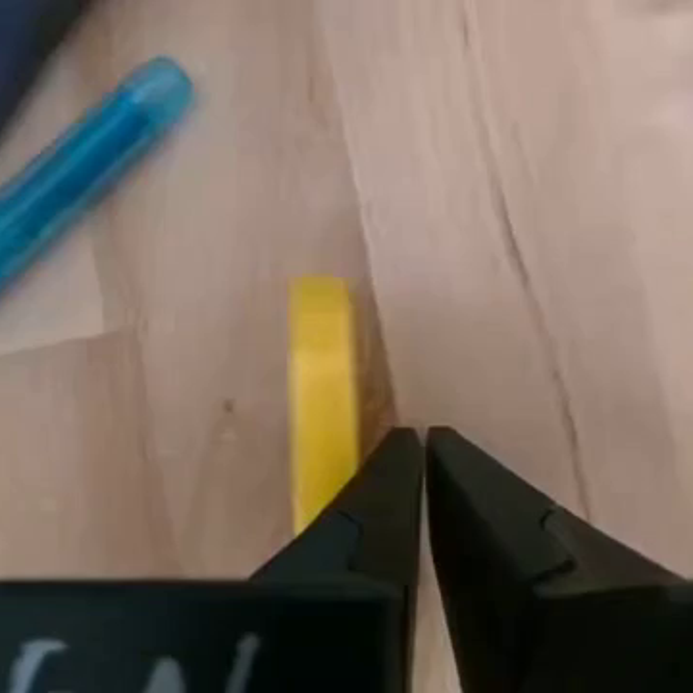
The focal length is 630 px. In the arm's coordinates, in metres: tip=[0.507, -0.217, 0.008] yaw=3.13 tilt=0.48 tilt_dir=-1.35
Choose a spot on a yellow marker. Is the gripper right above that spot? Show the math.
Yellow marker: at (322, 376)
Where the gripper would land: (427, 459)
Gap right in the image ~ -0.015 m
Gap up in the image ~ 0.015 m
Image right, in the arm's axes = (cos(yaw), sin(yaw)) = (cos(3.13), sin(3.13)) = (-1.000, 0.012)
Image up, in the arm's axes = (-sin(yaw), cos(yaw)) = (-0.012, -1.000)
Move = gap right * image right + gap up * image up = -0.015 * (-1.000, 0.012) + 0.015 * (-0.012, -1.000) = (0.015, -0.015) m
Target = tip + move = (0.507, -0.217) + (0.015, -0.015) = (0.522, -0.232) m
Length of the move = sqrt(0.015**2 + (-0.015)**2) = 0.021 m
Lined up (within 0.02 m)? 0.021 >= 0.02, so no
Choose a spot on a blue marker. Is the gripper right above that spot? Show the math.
Blue marker: at (8, 220)
Where the gripper would land: (427, 459)
Gap right in the image ~ -0.077 m
Gap up in the image ~ 0.045 m
Image right, in the arm's axes = (cos(yaw), sin(yaw)) = (cos(3.13), sin(3.13)) = (-1.000, 0.012)
Image up, in the arm's axes = (-sin(yaw), cos(yaw)) = (-0.012, -1.000)
Move = gap right * image right + gap up * image up = -0.077 * (-1.000, 0.012) + 0.045 * (-0.012, -1.000) = (0.076, -0.046) m
Target = tip + move = (0.507, -0.217) + (0.076, -0.046) = (0.583, -0.263) m
Length of the move = sqrt(0.076**2 + (-0.046)**2) = 0.089 m
Lined up (within 0.02 m)? 0.089 >= 0.02, so no
